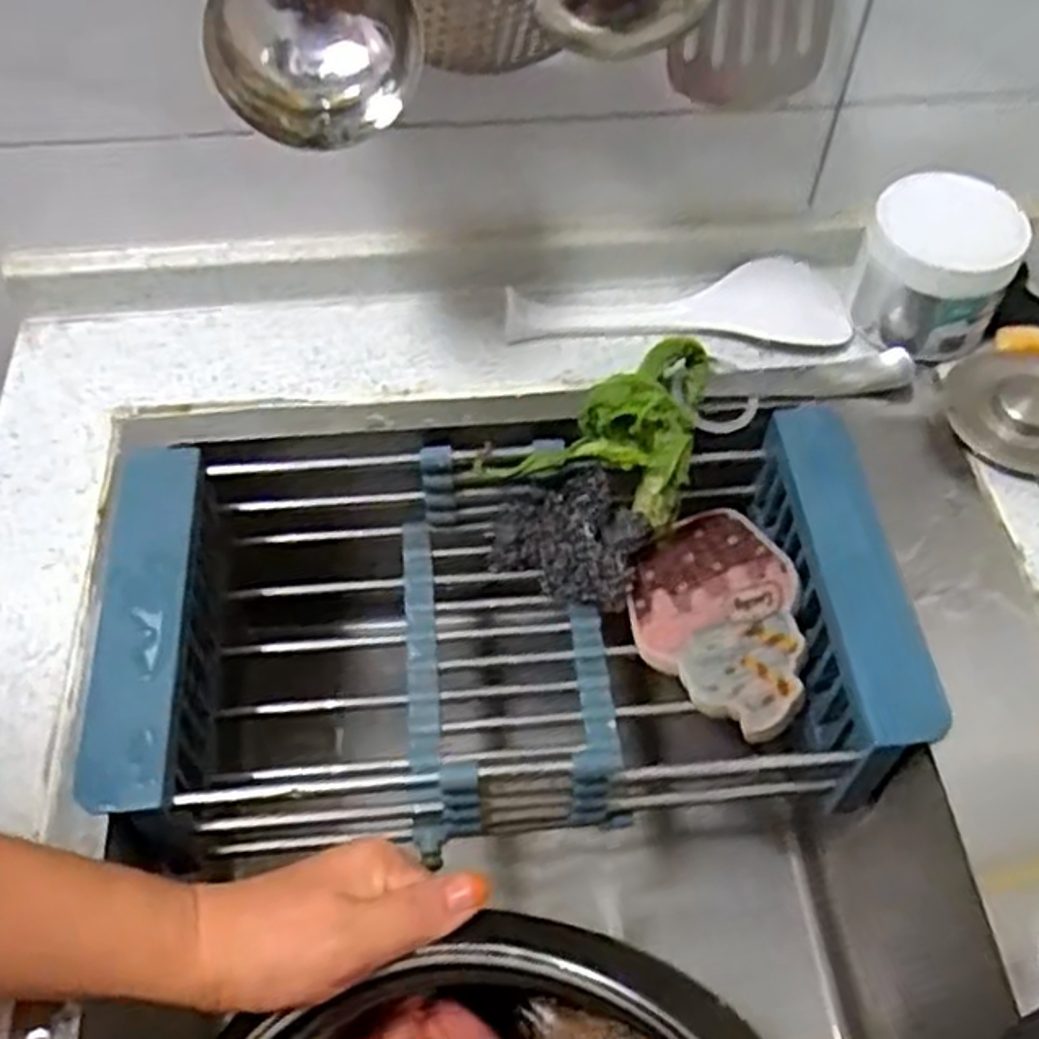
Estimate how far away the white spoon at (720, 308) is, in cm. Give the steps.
Edges: (505, 296), (846, 306)
Real size parallel to the image plane ≈ 19.3 cm
Apparent size = √((846 − 505)² + (306 − 296)²) = 341 px
Focal length ≈ 1030 px
Distance from the camera = focal length × real size ÷ apparent size = 1030 × 19.3 ÷ 341 = 58.3 cm
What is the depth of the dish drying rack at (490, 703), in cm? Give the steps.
Edges: (80, 724), (938, 670)
Real size parallel to the image plane ≈ 45.2 cm
Apparent size = √((938 − 80)² + (724 − 670)²) = 860 px
Distance from the camera = focal length × real size ÷ apparent size = 1030 × 45.2 ÷ 860 = 54.1 cm
